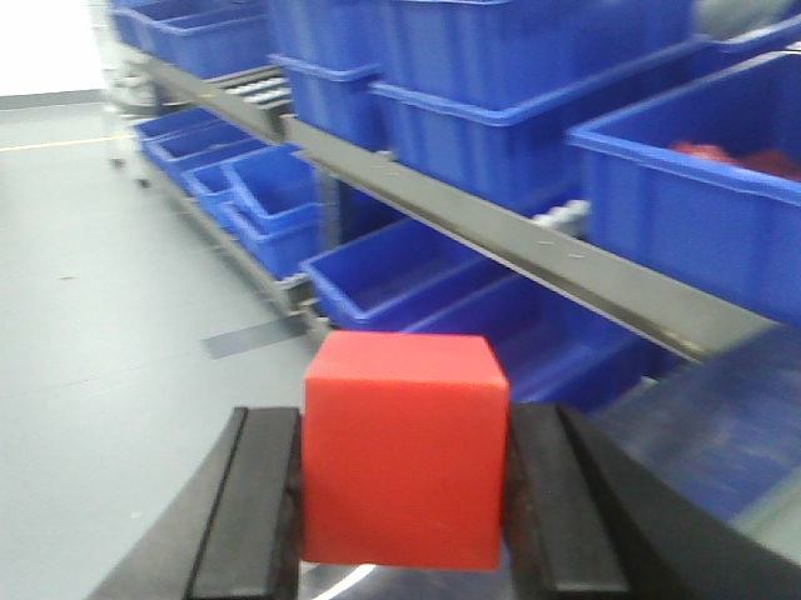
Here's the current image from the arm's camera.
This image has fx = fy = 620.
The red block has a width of 3.5 cm.
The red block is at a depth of 10.6 cm.
